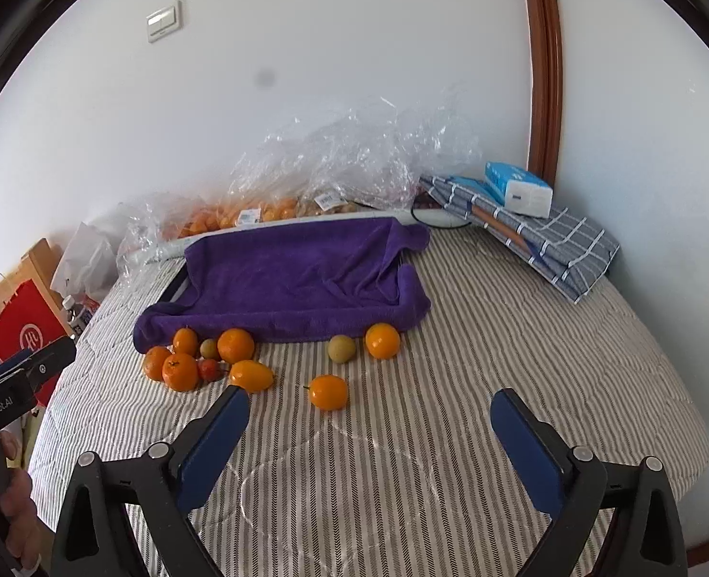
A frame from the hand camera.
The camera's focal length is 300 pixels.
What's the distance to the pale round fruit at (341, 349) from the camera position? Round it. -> 27 cm
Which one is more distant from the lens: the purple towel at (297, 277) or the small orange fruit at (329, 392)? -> The purple towel
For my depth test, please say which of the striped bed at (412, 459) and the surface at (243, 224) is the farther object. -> The surface at (243, 224)
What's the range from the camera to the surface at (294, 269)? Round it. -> 40 cm
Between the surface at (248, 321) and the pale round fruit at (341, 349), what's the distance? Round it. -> 10 cm
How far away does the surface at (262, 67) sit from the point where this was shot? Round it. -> 44 cm
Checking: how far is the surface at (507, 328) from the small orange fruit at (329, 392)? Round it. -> 20 cm
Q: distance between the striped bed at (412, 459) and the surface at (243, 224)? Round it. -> 49 cm
